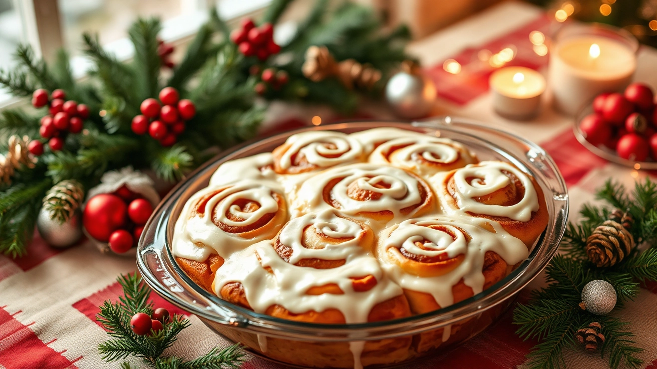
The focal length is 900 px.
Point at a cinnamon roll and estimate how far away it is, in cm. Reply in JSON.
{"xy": [366, 193], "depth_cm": 58.3}
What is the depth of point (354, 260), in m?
0.543
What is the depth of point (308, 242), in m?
0.554
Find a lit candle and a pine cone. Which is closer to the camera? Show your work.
Lit candle: at (589, 64), depth ≈ 81.4 cm
Pine cone: at (610, 240), depth ≈ 59.0 cm
Comparison: 59.0 < 81.4
Answer: pine cone
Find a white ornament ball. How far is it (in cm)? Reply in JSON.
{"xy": [410, 95], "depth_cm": 79.3}
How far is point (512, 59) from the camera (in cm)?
91.2
